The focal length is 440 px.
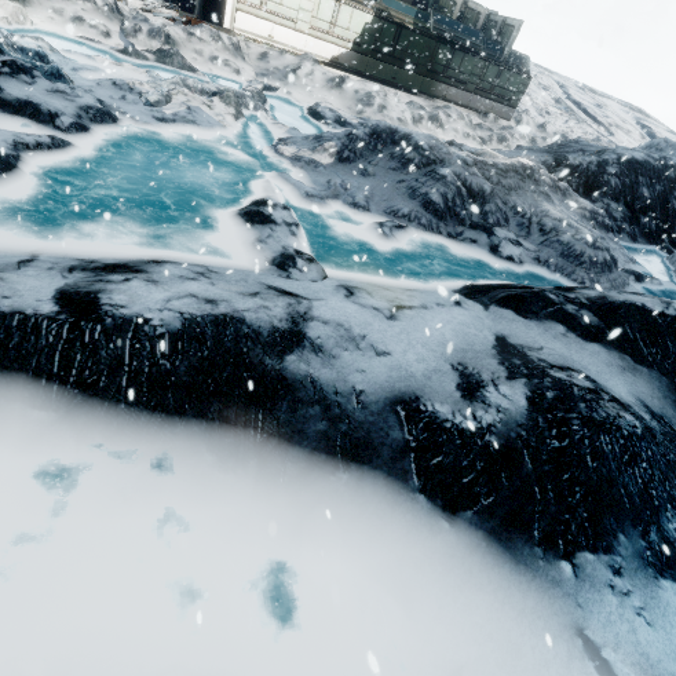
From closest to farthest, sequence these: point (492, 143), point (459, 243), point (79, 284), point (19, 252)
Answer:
point (79, 284) → point (19, 252) → point (459, 243) → point (492, 143)

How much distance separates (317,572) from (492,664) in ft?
5.04

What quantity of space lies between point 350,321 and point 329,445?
79.8 inches

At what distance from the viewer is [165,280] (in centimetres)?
537

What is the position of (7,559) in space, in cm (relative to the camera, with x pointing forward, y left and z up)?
(306, 237, -160)

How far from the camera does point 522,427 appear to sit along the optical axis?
5045 mm

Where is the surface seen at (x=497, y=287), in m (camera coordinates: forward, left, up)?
(8.49, -3.03, 0.95)

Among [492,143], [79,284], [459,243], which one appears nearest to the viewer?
[79,284]

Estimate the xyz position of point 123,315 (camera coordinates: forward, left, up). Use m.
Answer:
(4.54, 2.23, 0.22)

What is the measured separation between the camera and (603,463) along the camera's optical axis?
4875 millimetres

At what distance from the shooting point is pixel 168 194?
8.65 metres

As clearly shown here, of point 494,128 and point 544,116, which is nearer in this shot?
point 494,128

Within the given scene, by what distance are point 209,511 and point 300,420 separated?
4.07ft

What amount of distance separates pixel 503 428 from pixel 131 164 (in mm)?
8853

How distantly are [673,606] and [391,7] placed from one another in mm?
28248

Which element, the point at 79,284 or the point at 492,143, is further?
the point at 492,143

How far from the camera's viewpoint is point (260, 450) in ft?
13.8

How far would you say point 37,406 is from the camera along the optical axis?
388 centimetres

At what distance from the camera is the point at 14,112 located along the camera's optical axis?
859 centimetres

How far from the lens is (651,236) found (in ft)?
60.3

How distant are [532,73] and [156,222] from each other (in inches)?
2121

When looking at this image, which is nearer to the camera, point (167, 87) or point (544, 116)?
point (167, 87)

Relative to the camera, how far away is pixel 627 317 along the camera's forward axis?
7927mm
